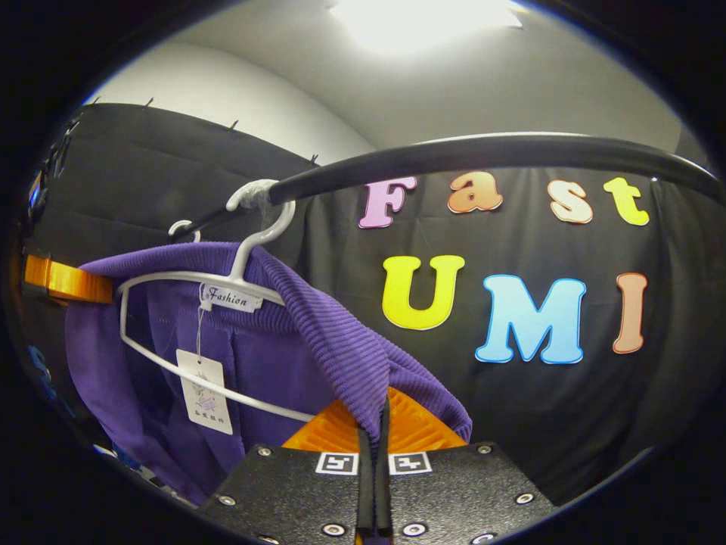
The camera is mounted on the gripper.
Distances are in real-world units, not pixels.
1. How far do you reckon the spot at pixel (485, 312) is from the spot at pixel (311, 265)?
About 78.8 cm
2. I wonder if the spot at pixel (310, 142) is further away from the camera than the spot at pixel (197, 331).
Yes
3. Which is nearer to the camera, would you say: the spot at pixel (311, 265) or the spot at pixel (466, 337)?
The spot at pixel (466, 337)
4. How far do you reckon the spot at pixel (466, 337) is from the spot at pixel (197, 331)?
About 70.5 cm
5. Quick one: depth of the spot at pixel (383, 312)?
About 90.7 cm
